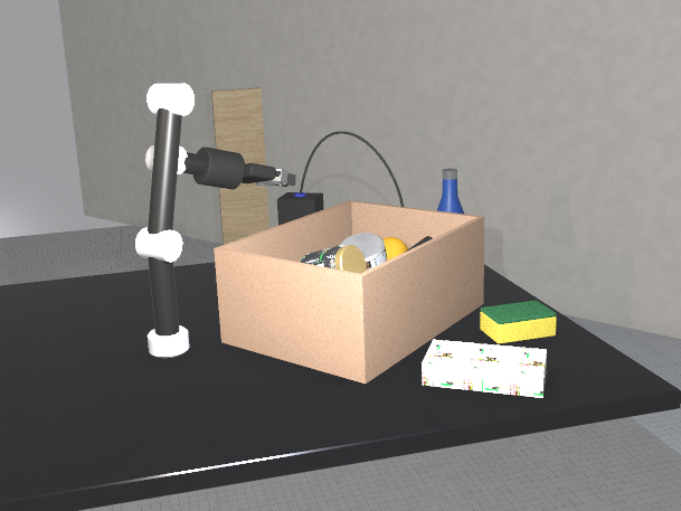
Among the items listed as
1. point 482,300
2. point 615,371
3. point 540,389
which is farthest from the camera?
point 482,300

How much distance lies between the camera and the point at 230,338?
1346 millimetres

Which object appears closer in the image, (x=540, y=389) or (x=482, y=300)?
(x=540, y=389)

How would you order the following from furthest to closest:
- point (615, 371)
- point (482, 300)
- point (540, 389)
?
point (482, 300) > point (615, 371) > point (540, 389)

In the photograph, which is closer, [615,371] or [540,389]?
[540,389]

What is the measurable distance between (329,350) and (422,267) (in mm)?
208

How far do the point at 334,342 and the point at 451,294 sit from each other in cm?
27.7

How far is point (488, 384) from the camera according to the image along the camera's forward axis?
115.2 cm

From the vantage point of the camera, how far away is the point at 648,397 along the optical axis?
1.135m

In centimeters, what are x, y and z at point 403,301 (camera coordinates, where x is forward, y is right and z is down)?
(125.2, 9.9, 7.2)

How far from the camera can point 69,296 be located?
1.620 metres

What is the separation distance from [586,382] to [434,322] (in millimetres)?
275

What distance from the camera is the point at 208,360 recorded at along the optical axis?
4.240 feet

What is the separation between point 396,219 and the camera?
155.8 centimetres

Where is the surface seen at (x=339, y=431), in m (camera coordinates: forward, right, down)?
(1.062, -0.002, 0.234)

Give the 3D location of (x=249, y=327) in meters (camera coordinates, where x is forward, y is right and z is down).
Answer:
(1.311, -0.151, 0.119)

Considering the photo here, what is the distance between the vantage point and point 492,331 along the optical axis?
133.2 centimetres

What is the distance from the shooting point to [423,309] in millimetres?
1310

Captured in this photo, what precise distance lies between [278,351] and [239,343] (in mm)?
87

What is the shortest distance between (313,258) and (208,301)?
336 millimetres

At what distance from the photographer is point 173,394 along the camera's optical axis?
1180 millimetres

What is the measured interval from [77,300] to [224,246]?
0.452m
